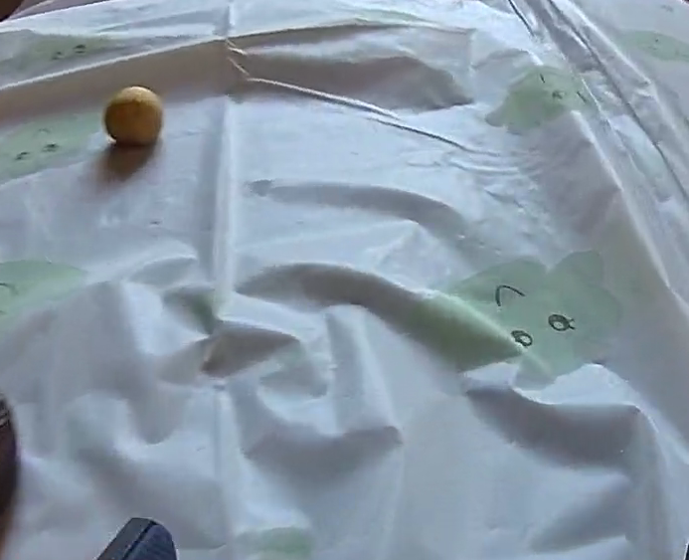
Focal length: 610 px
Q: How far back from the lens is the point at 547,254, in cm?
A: It's 19.4 cm away.
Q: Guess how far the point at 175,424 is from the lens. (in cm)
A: About 15.3 cm from the camera.
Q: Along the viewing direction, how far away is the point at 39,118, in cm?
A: Roughly 27.1 cm.
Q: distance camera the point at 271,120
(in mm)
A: The point at 271,120 sits about 254 mm away.
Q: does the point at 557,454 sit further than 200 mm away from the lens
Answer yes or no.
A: no
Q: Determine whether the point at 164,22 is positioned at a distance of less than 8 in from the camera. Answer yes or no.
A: no
